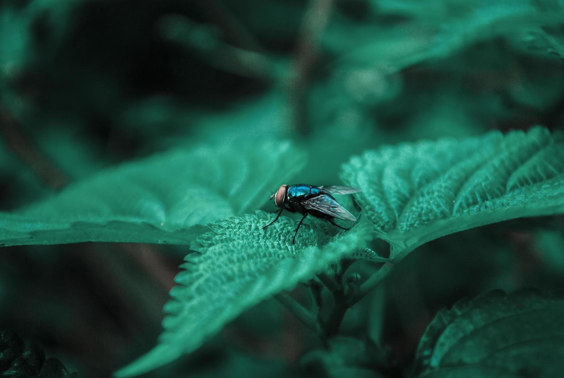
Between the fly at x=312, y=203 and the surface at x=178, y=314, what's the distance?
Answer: roughly 2.8 centimeters
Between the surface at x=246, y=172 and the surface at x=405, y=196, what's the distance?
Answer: roughly 2.5 centimeters
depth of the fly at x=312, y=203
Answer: roughly 7.6 centimeters
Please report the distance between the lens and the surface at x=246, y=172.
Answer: roughly 8.7 centimeters
